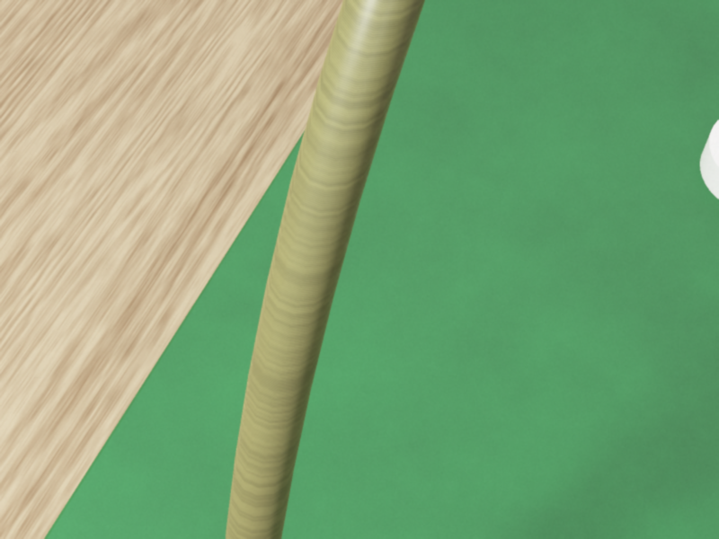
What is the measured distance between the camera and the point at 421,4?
23.4 centimetres

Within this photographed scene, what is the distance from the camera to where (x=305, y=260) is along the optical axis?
0.842ft

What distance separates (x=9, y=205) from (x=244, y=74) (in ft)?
1.091

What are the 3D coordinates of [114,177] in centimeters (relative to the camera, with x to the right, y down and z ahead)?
(-28.7, -10.8, 152.0)

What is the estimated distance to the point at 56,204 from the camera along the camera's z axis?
1496mm

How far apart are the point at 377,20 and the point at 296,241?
48 mm

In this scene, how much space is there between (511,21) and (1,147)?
938 millimetres

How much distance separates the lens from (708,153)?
2.244 feet

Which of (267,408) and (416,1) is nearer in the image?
(416,1)

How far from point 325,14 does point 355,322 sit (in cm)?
109.5

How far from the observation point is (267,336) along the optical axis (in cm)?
27.2

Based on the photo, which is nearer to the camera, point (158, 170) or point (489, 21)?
point (489, 21)

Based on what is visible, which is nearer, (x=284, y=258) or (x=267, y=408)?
(x=284, y=258)

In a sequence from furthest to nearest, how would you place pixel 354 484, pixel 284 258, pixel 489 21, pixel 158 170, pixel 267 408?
pixel 158 170 → pixel 489 21 → pixel 354 484 → pixel 267 408 → pixel 284 258

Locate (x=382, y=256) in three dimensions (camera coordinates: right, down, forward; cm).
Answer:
(1.2, -0.7, 66.0)

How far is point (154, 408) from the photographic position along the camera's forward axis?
60.9 cm

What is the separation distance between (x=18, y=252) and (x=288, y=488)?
120.8 cm

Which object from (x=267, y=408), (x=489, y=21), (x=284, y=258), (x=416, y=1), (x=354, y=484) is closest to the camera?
(x=416, y=1)

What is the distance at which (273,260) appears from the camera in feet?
0.867

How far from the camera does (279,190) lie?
2.231ft

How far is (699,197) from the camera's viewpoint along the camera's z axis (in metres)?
0.688

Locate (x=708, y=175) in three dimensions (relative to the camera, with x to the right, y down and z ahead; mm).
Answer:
(185, -50, 687)
